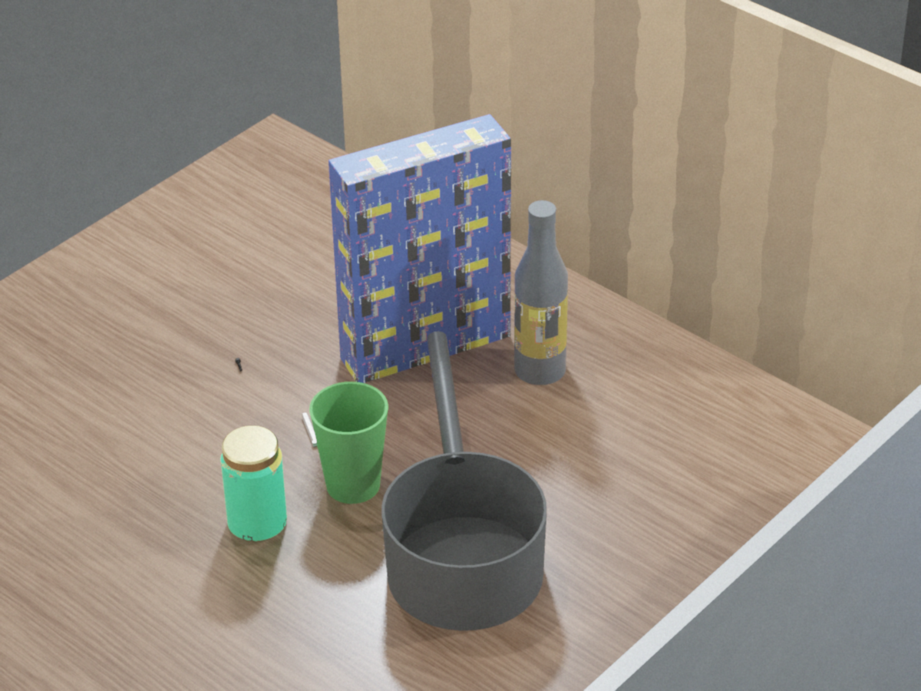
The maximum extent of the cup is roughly 0.13 m.
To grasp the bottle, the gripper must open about 0.06 m.
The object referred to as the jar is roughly 0.13 m long.
